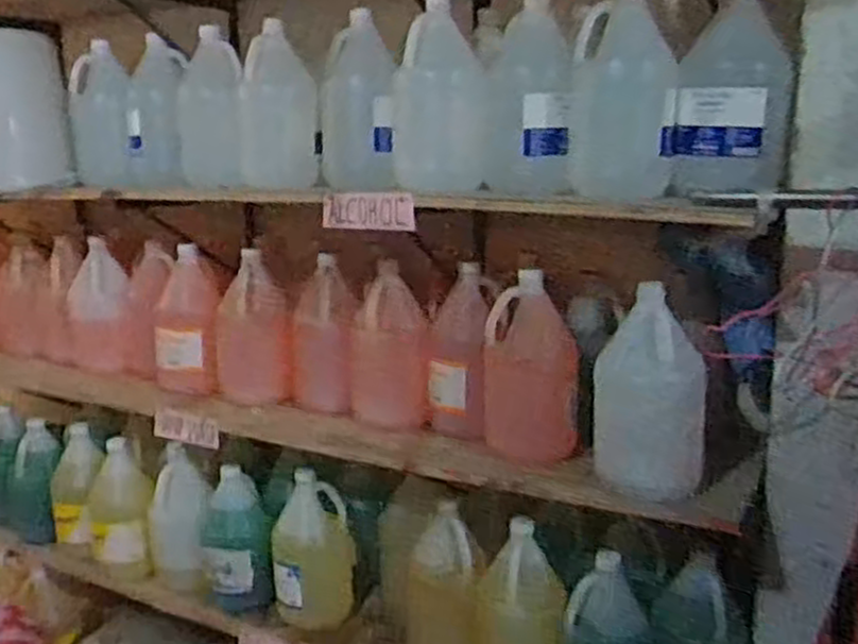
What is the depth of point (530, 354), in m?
1.367
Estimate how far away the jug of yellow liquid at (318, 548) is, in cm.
164.2
